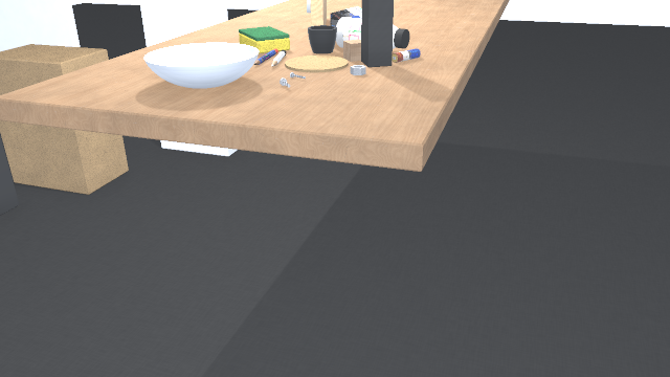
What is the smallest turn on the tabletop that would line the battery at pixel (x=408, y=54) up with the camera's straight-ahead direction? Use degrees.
50 deg
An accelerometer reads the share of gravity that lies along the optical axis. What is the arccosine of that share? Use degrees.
65 deg
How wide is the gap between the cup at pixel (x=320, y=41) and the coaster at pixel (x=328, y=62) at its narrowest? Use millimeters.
24mm
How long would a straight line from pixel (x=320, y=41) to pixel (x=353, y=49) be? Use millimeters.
70mm
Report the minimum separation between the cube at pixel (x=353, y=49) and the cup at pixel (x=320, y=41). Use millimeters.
36mm
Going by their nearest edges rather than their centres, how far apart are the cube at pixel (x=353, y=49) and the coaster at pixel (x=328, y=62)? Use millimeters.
7mm
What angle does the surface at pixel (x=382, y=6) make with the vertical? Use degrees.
0 deg
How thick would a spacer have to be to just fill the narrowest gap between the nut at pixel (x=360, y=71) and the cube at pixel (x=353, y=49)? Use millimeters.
64mm
